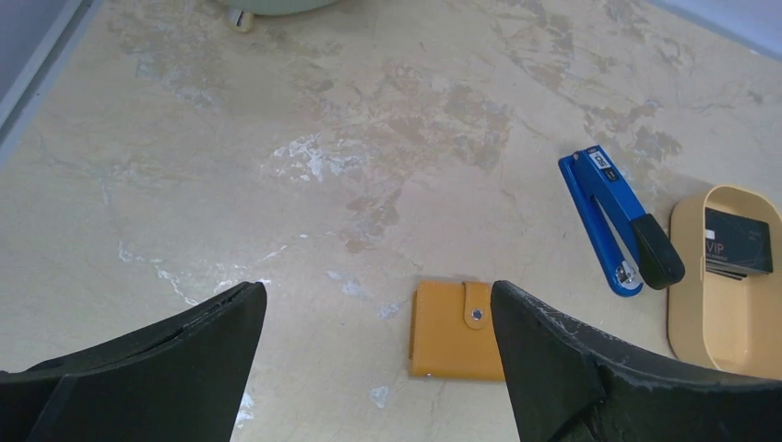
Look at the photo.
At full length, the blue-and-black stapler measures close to 14 centimetres.
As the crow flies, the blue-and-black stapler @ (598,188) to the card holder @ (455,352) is 20 centimetres.
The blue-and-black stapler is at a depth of 37 centimetres.
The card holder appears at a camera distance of 33 centimetres.
